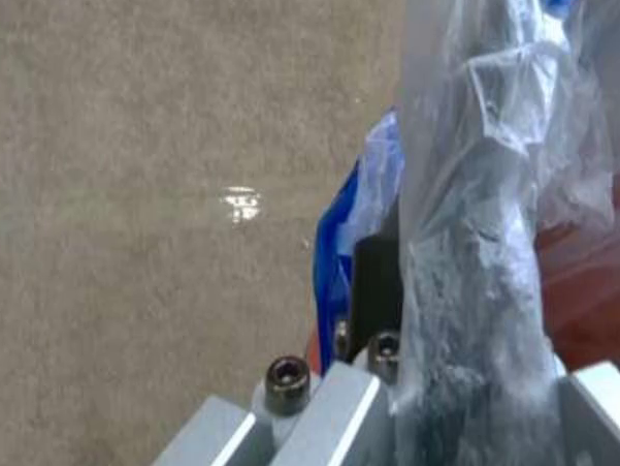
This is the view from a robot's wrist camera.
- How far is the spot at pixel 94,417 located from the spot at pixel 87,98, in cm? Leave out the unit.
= 24.6
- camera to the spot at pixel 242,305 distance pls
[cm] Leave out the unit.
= 51.2
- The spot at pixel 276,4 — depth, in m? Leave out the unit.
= 0.676
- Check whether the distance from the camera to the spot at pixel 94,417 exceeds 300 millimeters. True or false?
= true
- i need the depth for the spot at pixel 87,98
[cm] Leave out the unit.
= 54.7
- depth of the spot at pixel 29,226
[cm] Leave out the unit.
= 48.5
